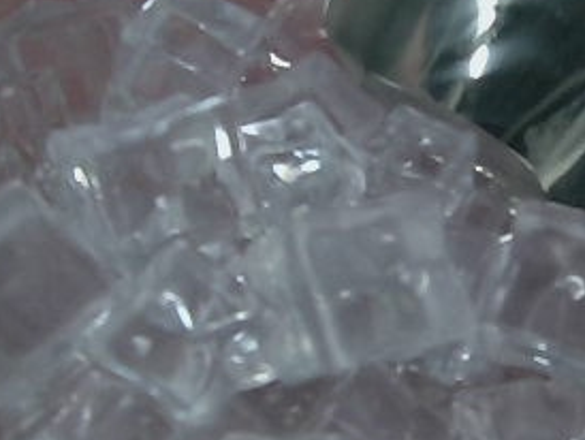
camera depth of pixel column 257, row 332: 146 millimeters
3D dist pixel column 507, row 90 to pixel column 530, row 178: 19 millimeters
nearer of pixel column 176, row 9 and pixel column 530, row 178: Pixel column 530, row 178
